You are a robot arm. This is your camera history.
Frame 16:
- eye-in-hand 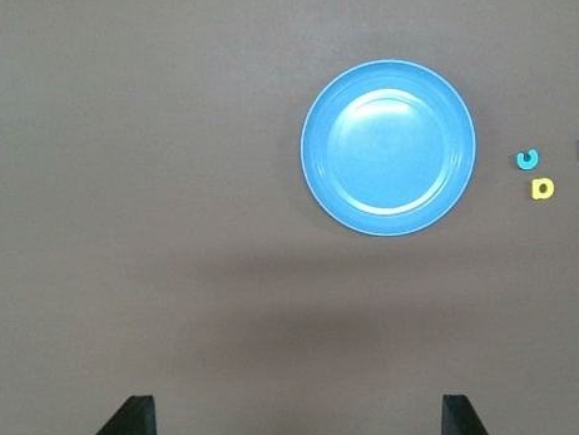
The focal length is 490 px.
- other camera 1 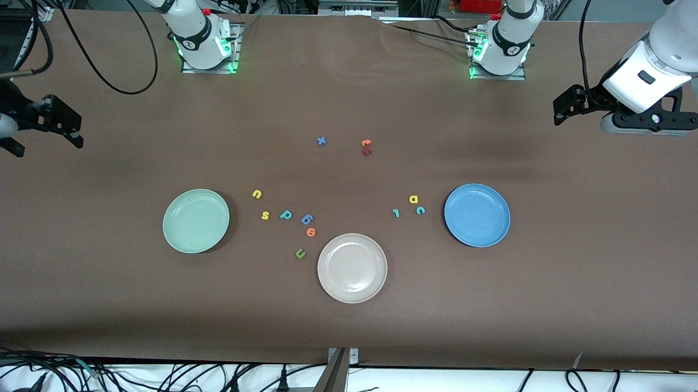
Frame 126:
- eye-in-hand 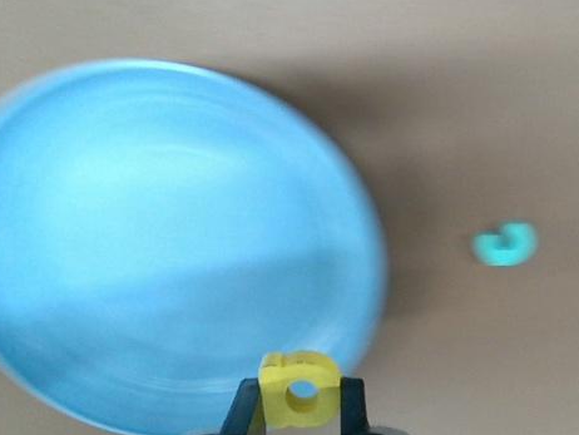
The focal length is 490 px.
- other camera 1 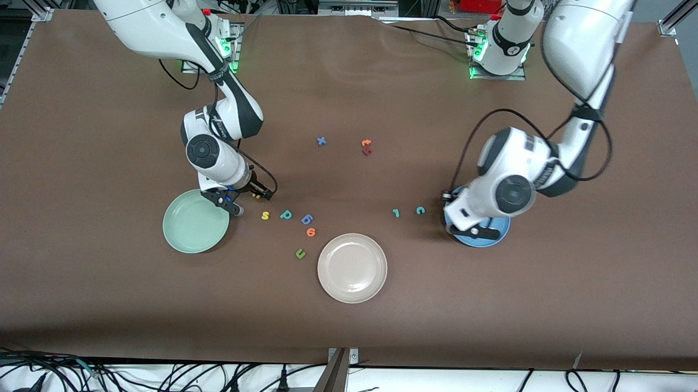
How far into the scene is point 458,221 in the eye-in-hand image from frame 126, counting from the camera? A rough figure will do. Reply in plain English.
Estimated at 10 inches.
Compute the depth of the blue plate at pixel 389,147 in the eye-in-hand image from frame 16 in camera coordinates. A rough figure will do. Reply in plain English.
The blue plate at pixel 389,147 in the eye-in-hand image from frame 16 sits about 22 inches away.
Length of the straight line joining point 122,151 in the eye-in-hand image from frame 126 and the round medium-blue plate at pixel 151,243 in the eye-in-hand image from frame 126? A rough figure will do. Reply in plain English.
2 inches
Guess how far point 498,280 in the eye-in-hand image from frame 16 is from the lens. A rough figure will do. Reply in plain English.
Estimated at 23 inches.
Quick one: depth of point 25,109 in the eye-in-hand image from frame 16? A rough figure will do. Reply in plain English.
Roughly 23 inches from the viewpoint.
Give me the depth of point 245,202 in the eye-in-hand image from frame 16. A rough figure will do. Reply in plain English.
23 inches from the camera.
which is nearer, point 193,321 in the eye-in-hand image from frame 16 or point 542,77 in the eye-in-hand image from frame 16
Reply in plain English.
Point 542,77 in the eye-in-hand image from frame 16 is the nearer one.
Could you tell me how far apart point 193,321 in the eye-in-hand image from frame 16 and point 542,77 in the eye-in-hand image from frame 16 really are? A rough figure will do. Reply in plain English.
They're about 20 inches apart.
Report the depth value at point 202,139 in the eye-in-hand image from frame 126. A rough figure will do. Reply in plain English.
9 inches from the camera.
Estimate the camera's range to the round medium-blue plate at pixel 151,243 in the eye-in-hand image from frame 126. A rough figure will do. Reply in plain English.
I'd say 10 inches.
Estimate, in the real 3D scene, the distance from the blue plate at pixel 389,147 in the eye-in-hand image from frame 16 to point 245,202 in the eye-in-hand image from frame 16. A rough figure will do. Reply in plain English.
Approximately 7 inches.
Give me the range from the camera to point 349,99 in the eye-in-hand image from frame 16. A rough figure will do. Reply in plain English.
22 inches or so.
